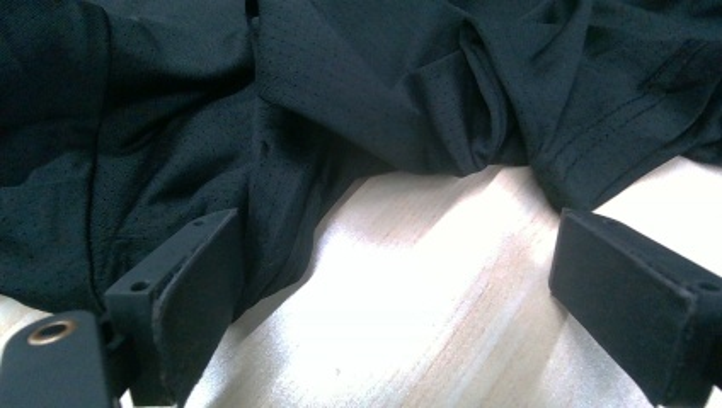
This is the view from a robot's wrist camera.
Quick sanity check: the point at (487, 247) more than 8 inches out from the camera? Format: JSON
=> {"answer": false}
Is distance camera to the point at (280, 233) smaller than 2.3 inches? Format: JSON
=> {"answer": false}
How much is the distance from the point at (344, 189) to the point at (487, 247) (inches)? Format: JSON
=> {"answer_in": 1.7}
